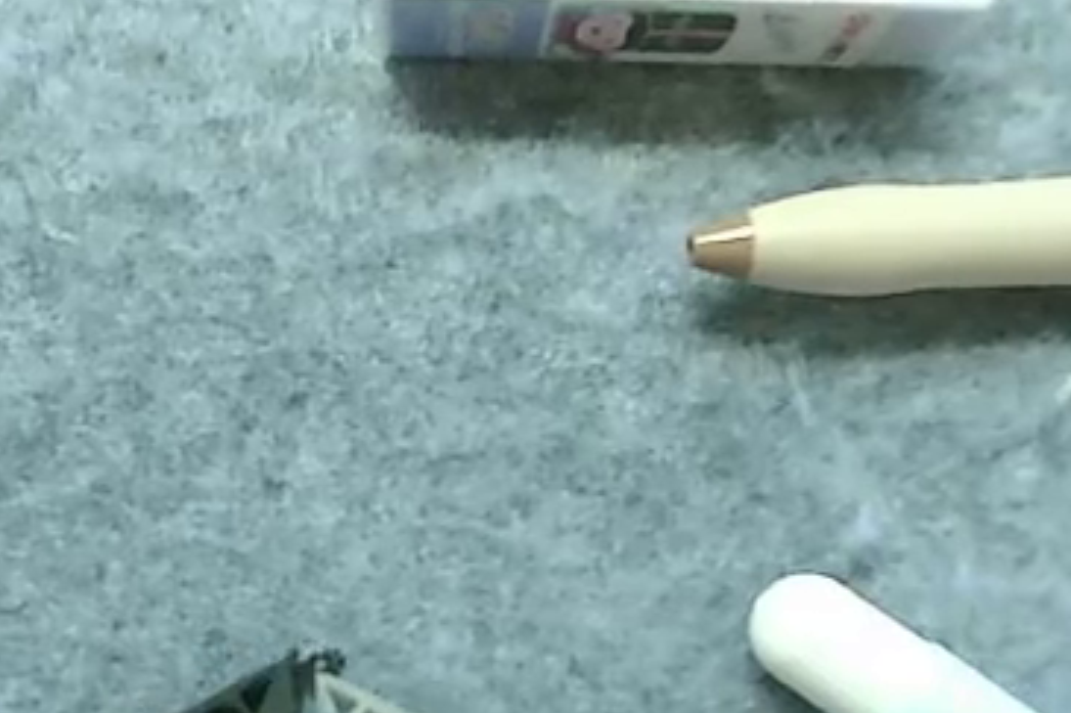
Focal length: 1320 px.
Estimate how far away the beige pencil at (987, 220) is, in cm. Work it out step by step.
Real size ≈ 1.0 cm
Opposite edges: (986, 183), (990, 288)
Apparent size = √((990 − 986)² + (288 − 183)²) = 105 px
Distance = focal length × real size ÷ apparent size = 1320 × 1.0 ÷ 105 = 12.6 cm
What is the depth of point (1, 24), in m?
0.148
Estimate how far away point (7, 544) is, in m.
0.142
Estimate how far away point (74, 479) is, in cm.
14.2
